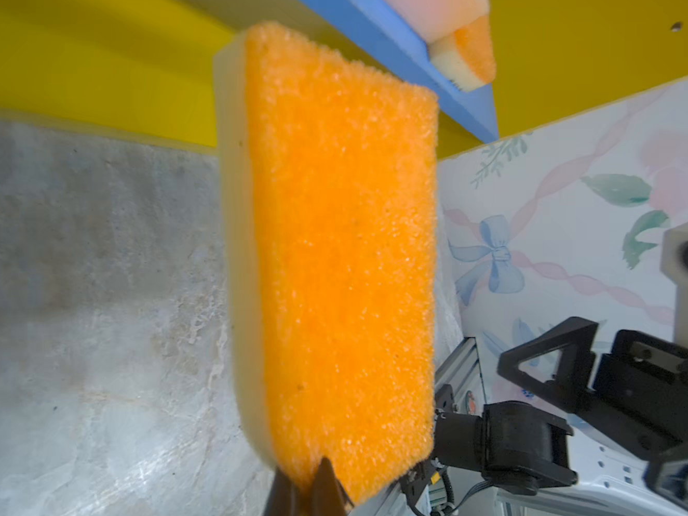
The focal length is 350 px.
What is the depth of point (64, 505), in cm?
16.1
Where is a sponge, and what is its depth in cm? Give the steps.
Location: (325, 129)
Edges: (322, 47), (352, 500)
Apparent span = sqrt((352 - 322)^2 + (500 - 47)^2) = 454 px
Real span ≈ 11.2 cm
Distance = focal length * real span / apparent span = 350 * 11.2 / 454 = 8.6 cm
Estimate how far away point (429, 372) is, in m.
0.124
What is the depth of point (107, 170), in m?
0.192
